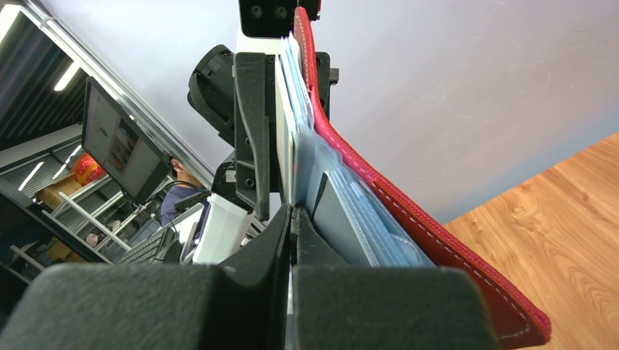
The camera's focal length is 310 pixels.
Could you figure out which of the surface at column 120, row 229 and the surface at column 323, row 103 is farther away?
surface at column 120, row 229
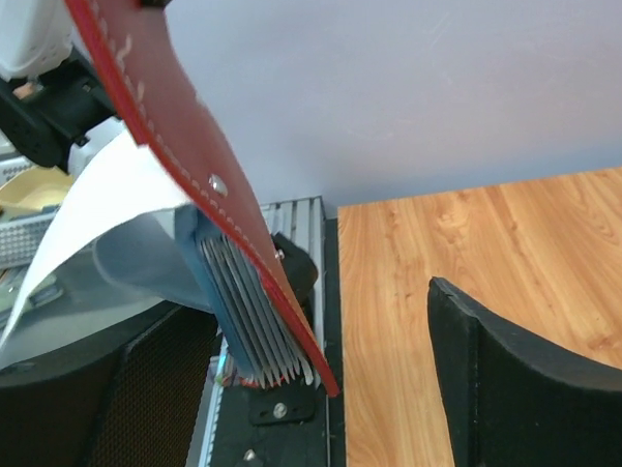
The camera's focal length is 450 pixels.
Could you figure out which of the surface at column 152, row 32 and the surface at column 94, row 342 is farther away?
surface at column 152, row 32
